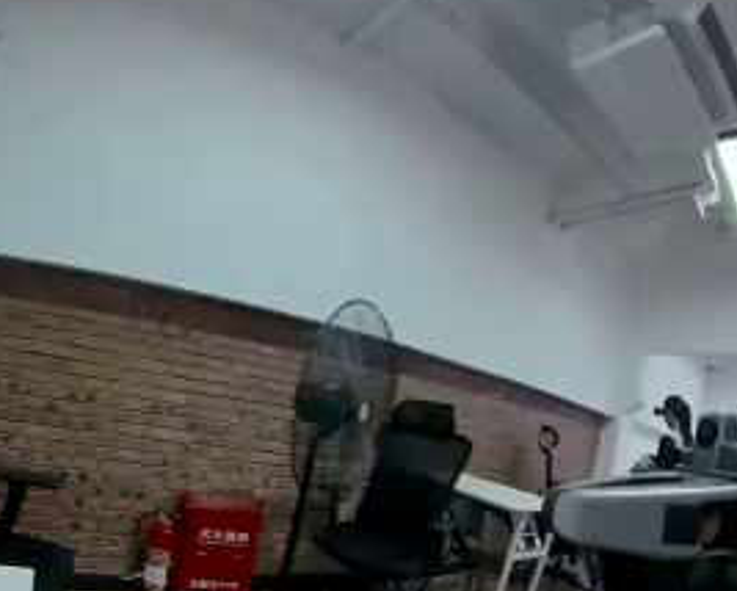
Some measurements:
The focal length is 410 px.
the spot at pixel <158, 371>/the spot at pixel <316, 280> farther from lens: spot at pixel <316, 280>
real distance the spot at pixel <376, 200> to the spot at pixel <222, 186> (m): 0.9
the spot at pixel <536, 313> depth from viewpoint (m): 3.4
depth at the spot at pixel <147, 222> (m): 1.5
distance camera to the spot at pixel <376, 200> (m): 2.4
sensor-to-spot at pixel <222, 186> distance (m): 1.8
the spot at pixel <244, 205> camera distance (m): 1.8
